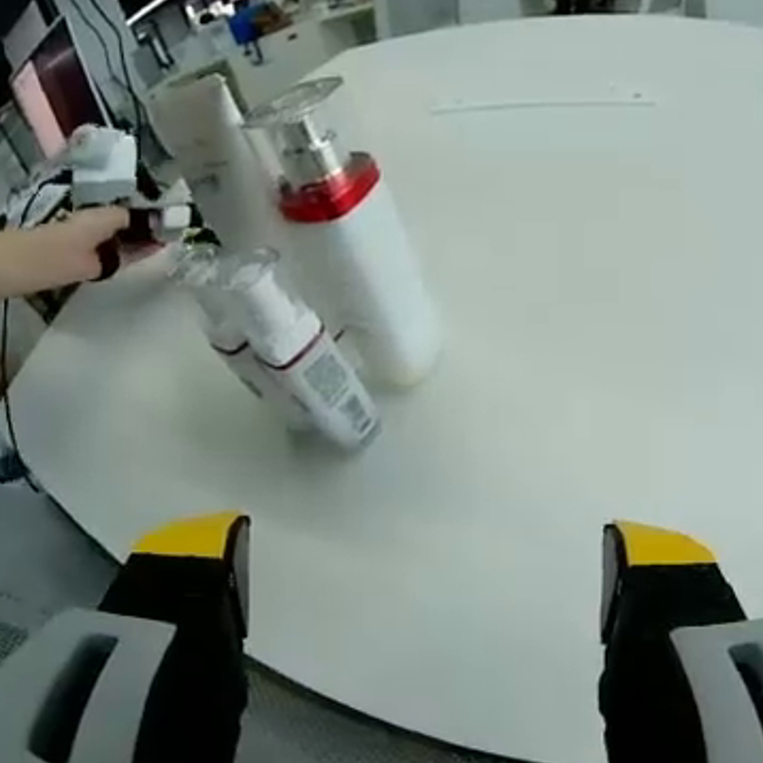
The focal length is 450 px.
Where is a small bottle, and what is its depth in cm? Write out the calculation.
Pixel: (290, 344)
Edge pixels: (271, 373), (327, 335)
Apparent size = √((327 − 271)² + (373 − 335)²) = 68 px
Physical size ≈ 2.9 cm
Distance = focal length × physical size ÷ apparent size = 450 × 2.9 ÷ 68 = 19.2 cm
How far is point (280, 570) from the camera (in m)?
0.198
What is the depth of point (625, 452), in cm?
19.3
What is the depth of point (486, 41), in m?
0.767
